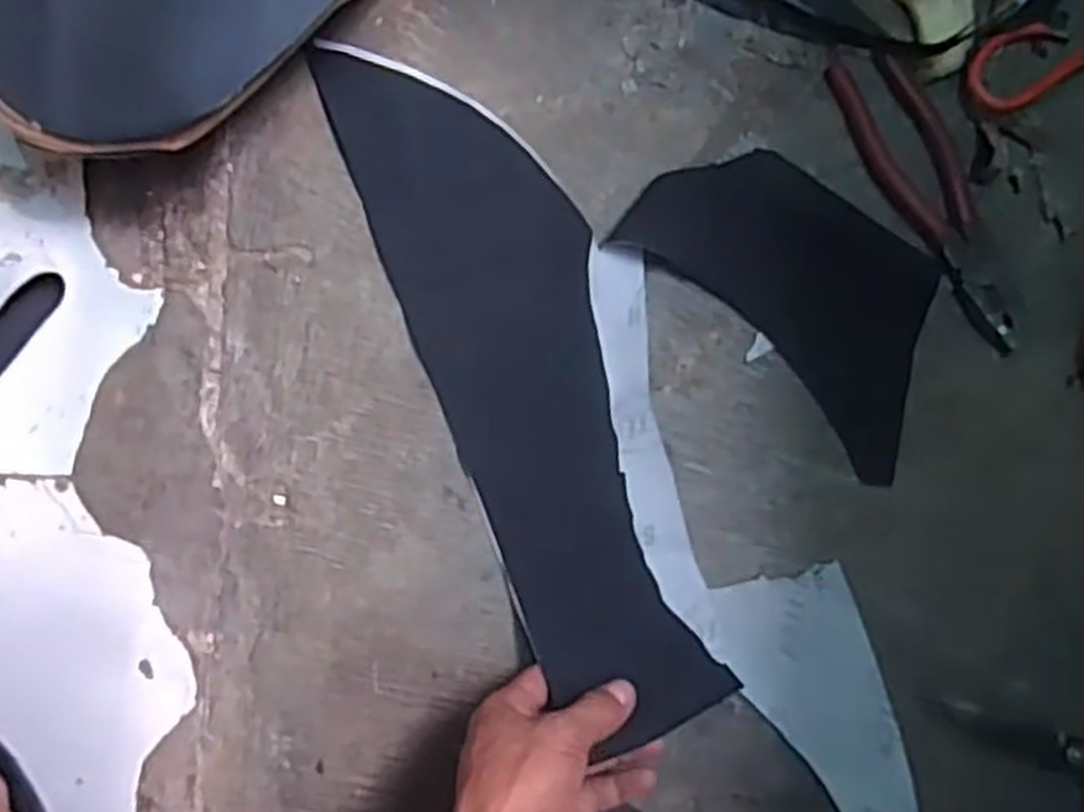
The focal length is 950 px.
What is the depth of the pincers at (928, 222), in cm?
55.8
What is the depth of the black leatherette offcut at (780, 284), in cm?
55.4
